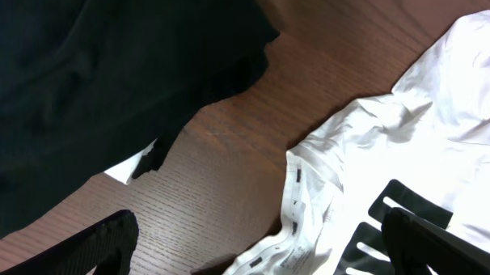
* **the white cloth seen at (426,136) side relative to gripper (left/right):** right
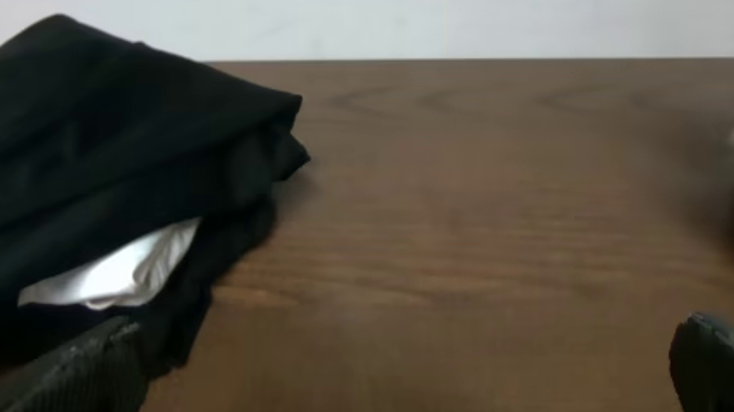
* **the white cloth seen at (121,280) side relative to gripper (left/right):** left
